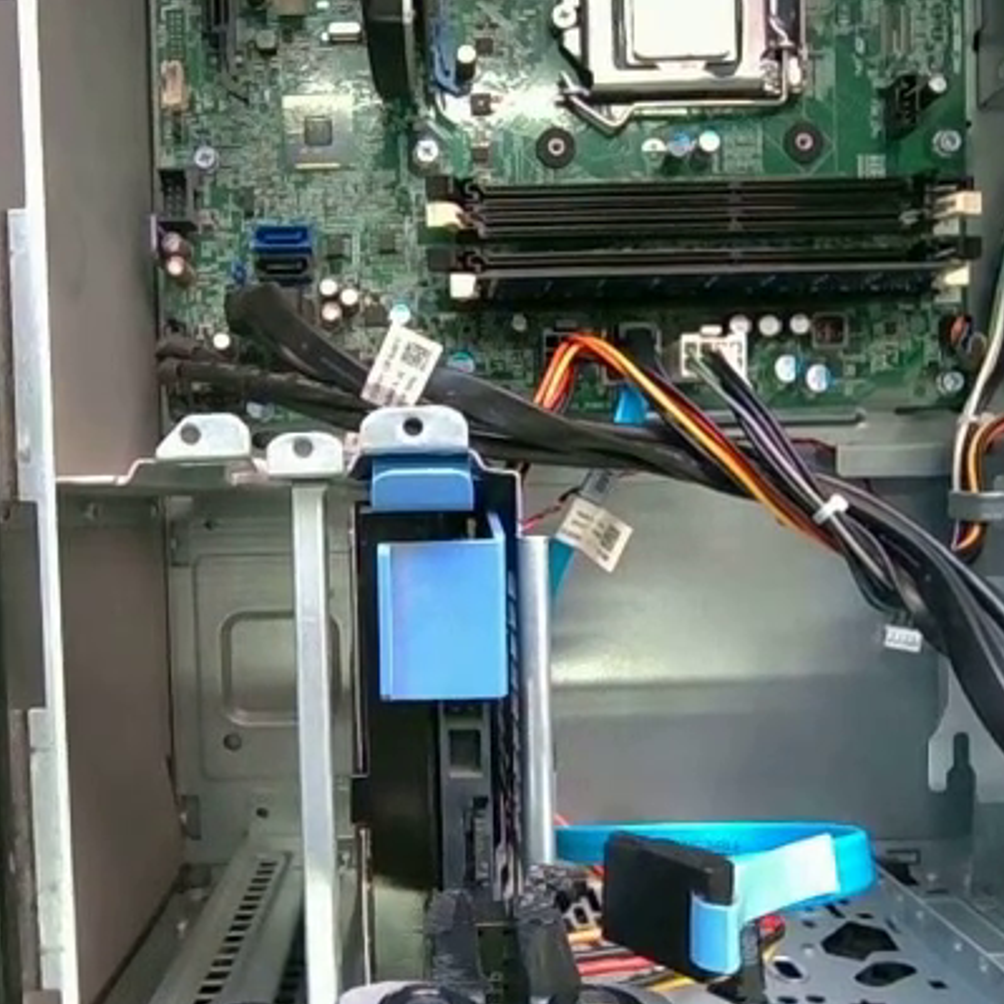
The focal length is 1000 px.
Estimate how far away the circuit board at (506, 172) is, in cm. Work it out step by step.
True size: about 23.7 cm
Edges: (177, 172), (962, 172)
Apparent size = 962 - 177 = 785 px
Depth = focal length * true size / apparent size = 1000 * 23.7 / 785 = 30.2 cm
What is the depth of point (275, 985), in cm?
22.2
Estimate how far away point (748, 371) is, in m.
0.30
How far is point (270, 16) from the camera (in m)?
0.30
